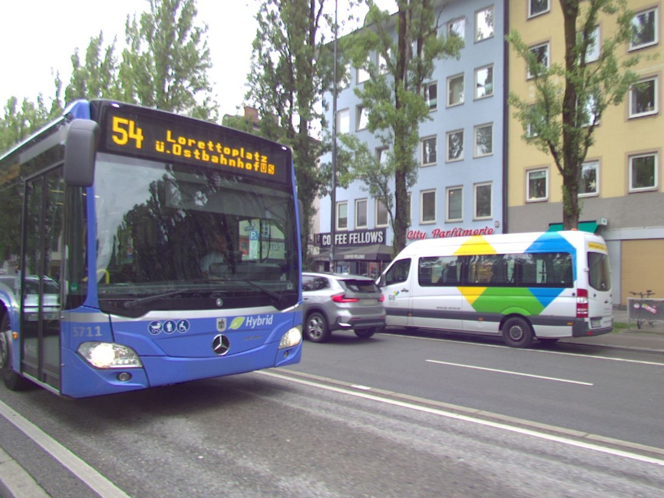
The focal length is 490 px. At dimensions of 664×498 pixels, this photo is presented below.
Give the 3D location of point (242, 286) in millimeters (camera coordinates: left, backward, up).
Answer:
(995, -5544, -413)

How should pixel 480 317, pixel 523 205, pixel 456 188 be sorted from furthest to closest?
pixel 456 188 → pixel 523 205 → pixel 480 317

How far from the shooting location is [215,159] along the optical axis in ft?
18.6

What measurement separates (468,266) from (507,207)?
1259 cm

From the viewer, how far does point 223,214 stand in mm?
5787

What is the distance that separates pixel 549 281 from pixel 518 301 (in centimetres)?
82

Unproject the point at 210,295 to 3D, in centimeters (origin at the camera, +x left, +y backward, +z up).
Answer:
(128, -529, -49)

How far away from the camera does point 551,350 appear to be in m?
10.2

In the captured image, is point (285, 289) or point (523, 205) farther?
point (523, 205)

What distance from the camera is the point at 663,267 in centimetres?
1779

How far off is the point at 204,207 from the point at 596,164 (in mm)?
19387

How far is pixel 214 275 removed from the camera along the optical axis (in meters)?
5.71

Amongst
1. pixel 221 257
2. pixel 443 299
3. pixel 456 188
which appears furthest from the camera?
pixel 456 188

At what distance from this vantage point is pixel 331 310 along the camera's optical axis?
10910 millimetres

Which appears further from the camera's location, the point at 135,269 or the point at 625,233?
the point at 625,233

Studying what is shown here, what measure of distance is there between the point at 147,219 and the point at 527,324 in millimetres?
7789

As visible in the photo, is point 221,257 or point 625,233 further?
point 625,233

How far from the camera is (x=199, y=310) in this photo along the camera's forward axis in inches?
203

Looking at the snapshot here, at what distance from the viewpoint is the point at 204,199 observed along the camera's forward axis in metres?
5.64

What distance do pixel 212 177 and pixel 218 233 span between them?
175cm

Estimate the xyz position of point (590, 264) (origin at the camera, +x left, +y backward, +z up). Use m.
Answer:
(-5.29, -9.50, -0.29)

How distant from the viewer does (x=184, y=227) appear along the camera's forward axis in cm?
693

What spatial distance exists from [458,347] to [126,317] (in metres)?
8.12
